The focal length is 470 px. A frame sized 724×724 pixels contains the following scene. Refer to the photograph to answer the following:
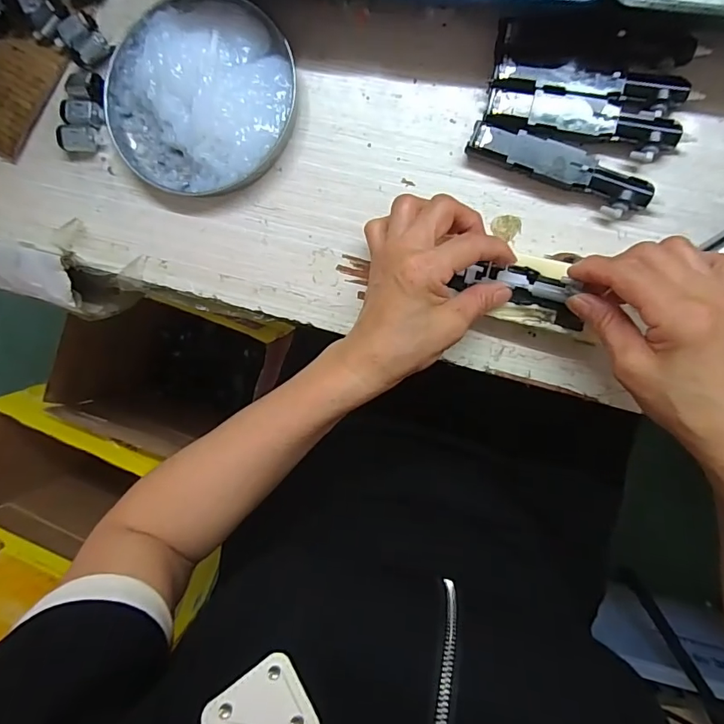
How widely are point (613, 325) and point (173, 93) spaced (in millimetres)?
331

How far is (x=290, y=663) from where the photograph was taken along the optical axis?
0.642ft

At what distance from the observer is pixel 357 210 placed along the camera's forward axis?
0.333 meters

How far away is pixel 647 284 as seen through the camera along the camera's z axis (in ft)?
0.760

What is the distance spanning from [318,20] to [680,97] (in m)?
0.251

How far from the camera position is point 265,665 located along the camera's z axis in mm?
195

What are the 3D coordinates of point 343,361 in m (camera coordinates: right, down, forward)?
(-0.011, -0.002, 0.281)

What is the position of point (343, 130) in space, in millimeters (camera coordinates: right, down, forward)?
(-14, -171, 330)

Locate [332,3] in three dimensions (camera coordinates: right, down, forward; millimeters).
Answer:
(-21, -261, 319)

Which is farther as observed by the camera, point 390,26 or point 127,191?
point 127,191

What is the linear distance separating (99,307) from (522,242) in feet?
1.168

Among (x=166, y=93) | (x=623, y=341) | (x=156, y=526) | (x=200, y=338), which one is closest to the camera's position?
(x=623, y=341)

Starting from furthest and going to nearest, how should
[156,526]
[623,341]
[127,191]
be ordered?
1. [127,191]
2. [156,526]
3. [623,341]

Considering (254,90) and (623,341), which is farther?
(254,90)

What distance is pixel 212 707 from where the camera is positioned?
183 mm

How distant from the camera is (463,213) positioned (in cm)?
27.6

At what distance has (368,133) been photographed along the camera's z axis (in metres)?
0.327

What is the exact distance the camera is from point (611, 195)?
298mm

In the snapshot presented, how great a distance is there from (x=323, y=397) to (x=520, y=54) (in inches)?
10.03

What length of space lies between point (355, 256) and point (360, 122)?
0.319ft

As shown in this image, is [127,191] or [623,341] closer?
[623,341]

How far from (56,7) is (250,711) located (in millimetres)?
463

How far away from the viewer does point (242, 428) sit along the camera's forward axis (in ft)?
0.999
